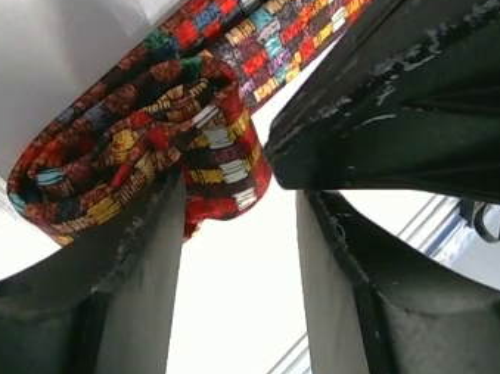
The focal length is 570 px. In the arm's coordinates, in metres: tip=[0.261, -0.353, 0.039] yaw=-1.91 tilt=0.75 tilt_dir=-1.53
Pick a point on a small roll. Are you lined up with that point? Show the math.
Small roll: at (136, 143)
Going straight down, the gripper lands at: (234, 172)
Error right in the image ~ -0.021 m
Error up in the image ~ 0.016 m
Image right, in the arm's axes = (cos(yaw), sin(yaw)) = (cos(-1.91), sin(-1.91)) = (-0.333, -0.943)
Image up, in the arm's axes = (-sin(yaw), cos(yaw)) = (0.943, -0.333)
Move = error right * image right + error up * image up = -0.021 * (-0.333, -0.943) + 0.016 * (0.943, -0.333) = (0.022, 0.014) m
Target = tip + move = (0.261, -0.353) + (0.022, 0.014) = (0.283, -0.339) m
Length of the move = sqrt(0.022**2 + 0.014**2) = 0.026 m
Lined up (within 0.02 m)? 0.026 >= 0.02, so no
